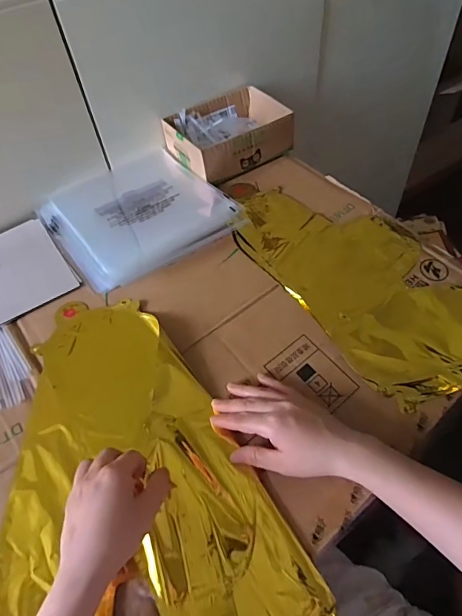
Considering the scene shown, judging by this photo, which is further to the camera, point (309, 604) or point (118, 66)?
point (118, 66)

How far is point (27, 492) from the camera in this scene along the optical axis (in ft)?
1.45

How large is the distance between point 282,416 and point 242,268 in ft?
0.76

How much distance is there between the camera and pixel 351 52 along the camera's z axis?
1.36m

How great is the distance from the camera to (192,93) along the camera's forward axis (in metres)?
0.74

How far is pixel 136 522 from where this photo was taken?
37.1cm

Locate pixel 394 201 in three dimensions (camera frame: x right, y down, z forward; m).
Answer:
(0.598, -0.388, 1.496)

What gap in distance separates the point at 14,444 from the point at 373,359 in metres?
0.40

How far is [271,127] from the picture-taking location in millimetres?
677

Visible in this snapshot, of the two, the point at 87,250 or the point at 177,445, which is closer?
the point at 177,445

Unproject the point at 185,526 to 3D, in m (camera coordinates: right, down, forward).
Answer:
(-0.040, 0.197, 0.407)

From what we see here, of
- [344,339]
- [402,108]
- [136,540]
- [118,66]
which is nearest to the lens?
[136,540]

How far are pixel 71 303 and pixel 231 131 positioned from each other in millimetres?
406

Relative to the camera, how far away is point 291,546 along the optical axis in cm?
40.4

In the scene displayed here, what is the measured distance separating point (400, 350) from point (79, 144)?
1.837 ft

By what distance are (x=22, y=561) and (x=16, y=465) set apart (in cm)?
8.9

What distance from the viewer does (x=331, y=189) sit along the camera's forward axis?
0.67 metres

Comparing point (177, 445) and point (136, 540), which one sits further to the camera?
point (177, 445)

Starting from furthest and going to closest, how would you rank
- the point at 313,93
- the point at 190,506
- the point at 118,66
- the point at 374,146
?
1. the point at 374,146
2. the point at 313,93
3. the point at 118,66
4. the point at 190,506

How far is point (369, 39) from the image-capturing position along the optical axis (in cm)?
129.5

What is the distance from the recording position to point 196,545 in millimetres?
403

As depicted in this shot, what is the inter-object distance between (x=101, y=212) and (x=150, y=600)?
0.49 m

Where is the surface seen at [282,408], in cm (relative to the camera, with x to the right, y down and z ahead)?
(5.1, 9.8, 42.5)
